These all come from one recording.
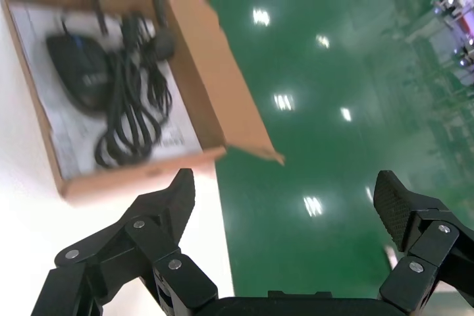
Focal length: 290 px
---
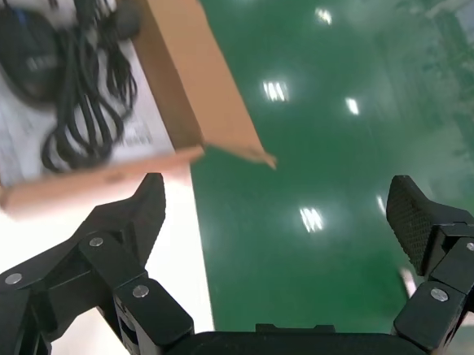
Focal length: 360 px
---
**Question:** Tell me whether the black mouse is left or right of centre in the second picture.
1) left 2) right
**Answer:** 1)

